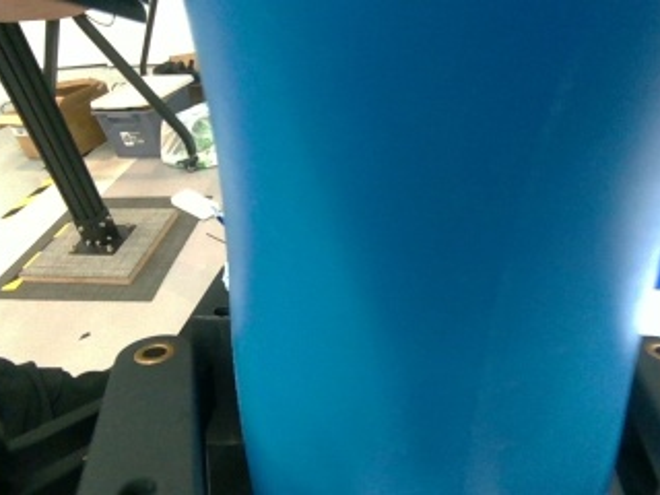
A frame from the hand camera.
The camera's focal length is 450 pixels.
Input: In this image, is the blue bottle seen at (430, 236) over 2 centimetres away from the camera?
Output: yes
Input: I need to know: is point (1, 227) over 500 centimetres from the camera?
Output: no
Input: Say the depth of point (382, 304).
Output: 4.9 centimetres
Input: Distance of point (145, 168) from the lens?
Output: 229.4 centimetres
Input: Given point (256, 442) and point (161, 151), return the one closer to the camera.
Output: point (256, 442)
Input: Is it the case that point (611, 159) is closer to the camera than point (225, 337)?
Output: yes
